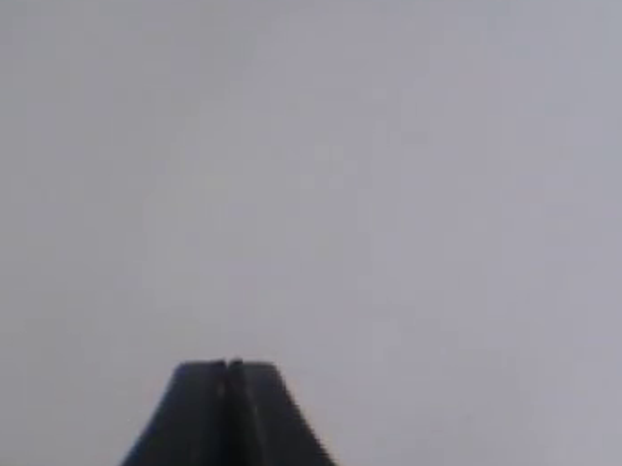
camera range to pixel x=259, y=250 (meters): 0.653
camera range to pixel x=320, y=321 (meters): 0.676
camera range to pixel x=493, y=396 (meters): 0.711
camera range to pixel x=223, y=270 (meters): 0.653
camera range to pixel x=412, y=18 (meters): 0.619
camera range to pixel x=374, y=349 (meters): 0.688
